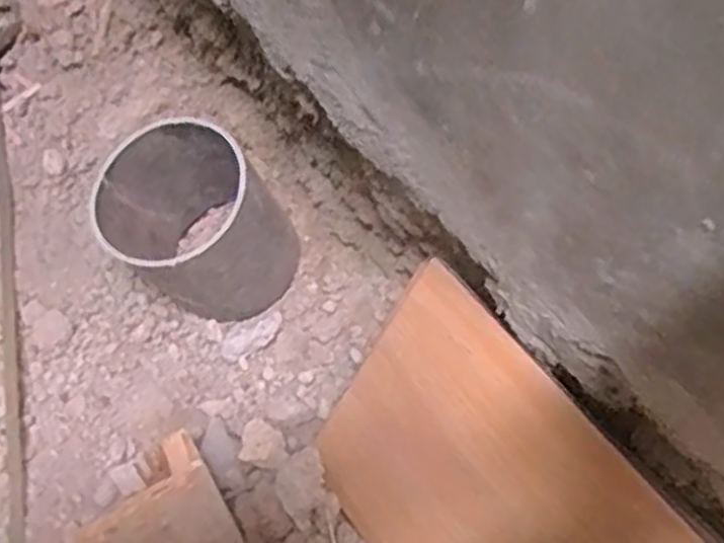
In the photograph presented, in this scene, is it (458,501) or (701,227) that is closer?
(701,227)

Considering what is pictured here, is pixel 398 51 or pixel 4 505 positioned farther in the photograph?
pixel 4 505

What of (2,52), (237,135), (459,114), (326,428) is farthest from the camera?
(2,52)

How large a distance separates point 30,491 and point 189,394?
132mm

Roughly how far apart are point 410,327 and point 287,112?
227mm

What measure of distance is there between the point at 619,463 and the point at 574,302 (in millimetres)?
112

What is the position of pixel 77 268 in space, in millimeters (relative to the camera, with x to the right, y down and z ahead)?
(-243, -2, 687)

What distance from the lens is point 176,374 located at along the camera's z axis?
0.641 meters

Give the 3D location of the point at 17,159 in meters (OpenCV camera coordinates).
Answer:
(-0.313, -0.102, 0.735)

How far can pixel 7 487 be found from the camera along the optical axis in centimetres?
60.1

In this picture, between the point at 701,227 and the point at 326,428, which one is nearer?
the point at 701,227

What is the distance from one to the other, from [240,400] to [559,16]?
0.426m

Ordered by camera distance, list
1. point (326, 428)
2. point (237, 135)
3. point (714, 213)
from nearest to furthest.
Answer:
point (714, 213), point (326, 428), point (237, 135)

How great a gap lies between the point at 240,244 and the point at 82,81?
0.341 m

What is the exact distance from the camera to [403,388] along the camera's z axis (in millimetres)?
518

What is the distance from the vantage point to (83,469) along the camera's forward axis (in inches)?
23.64

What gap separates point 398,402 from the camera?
0.521 m

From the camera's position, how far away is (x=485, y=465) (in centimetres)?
47.7

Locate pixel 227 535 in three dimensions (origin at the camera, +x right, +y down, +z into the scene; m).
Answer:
(-0.084, 0.165, 0.496)

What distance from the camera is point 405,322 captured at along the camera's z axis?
1.693 ft

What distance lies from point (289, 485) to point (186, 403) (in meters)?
0.125

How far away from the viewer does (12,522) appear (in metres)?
0.583

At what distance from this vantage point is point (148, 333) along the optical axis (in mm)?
656
